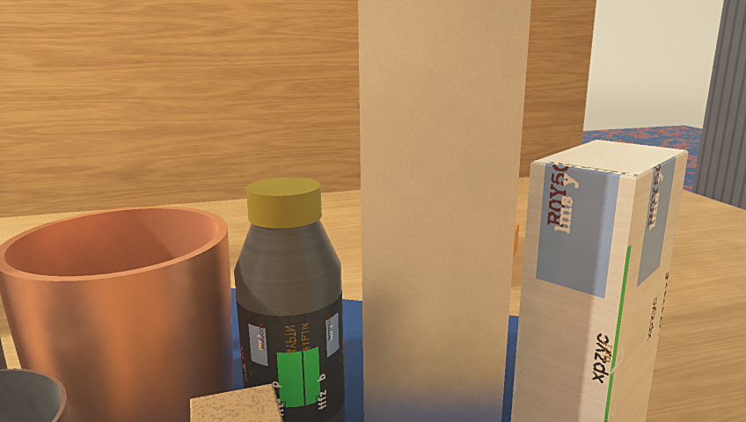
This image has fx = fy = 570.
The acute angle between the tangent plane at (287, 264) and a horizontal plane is 68°.
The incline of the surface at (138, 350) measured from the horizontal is 87°.
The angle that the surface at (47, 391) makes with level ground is 90°.
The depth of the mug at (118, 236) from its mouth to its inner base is 0.085 m.
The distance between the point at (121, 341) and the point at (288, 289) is 0.064 m.
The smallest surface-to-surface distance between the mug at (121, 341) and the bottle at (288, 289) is 0.005 m.
